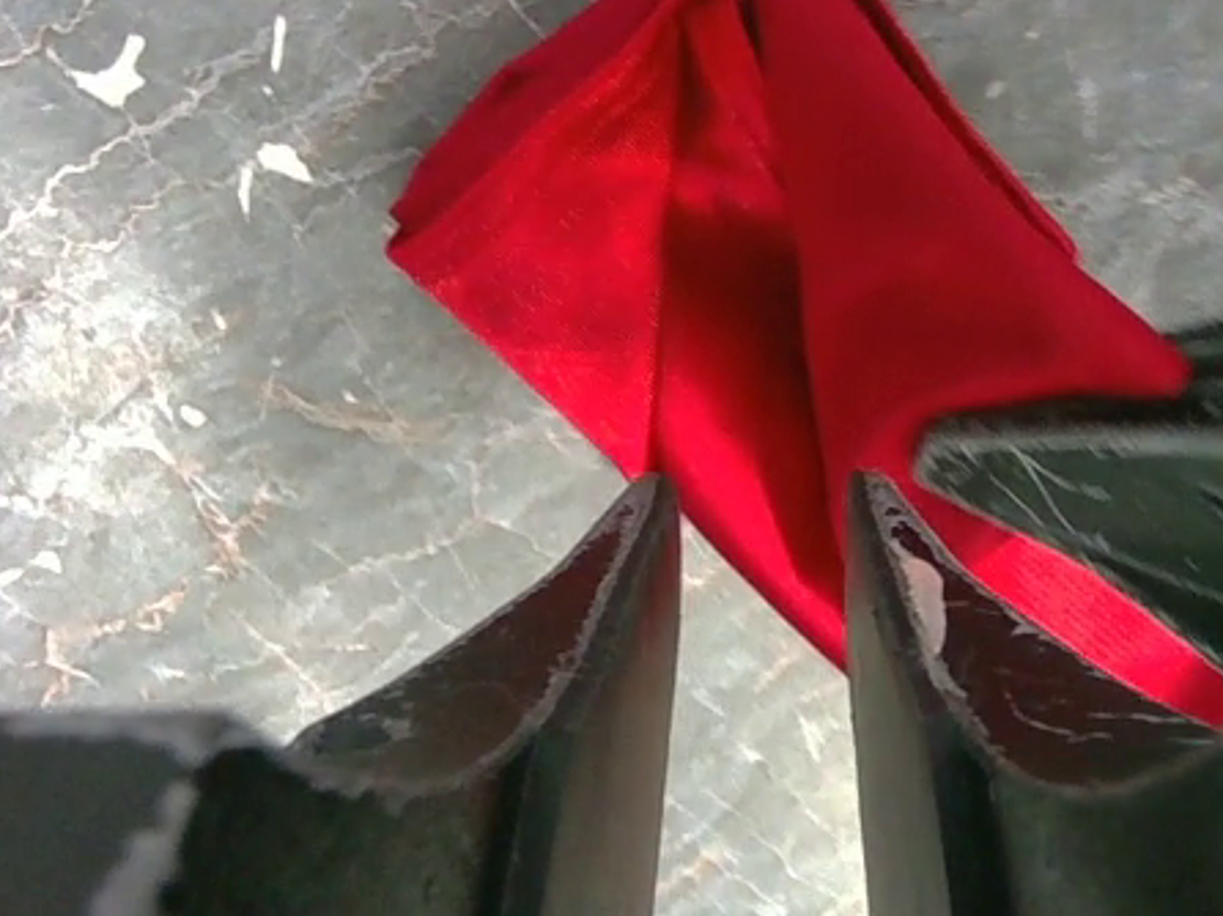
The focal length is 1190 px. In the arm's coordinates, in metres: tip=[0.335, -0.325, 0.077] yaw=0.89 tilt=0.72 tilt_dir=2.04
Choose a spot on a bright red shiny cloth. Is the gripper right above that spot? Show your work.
Bright red shiny cloth: at (725, 229)
Where the gripper would land: (670, 414)
Error right in the image ≈ 0.010 m
Error up in the image ≈ 0.030 m
Image right, in the arm's axes = (cos(yaw), sin(yaw)) = (cos(0.89), sin(0.89)) = (0.629, 0.777)
Image up, in the arm's axes = (-sin(yaw), cos(yaw)) = (-0.777, 0.629)
Move = error right × image right + error up × image up = 0.010 × (0.629, 0.777) + 0.030 × (-0.777, 0.629) = (-0.017, 0.027) m
New position = tip + move = (0.335, -0.325) + (-0.017, 0.027) = (0.318, -0.298) m
Length of the move = √((-0.017)² + 0.027²) = 0.032 m
Lined up (within 0.02 m)? 0.032 ≥ 0.02, so no
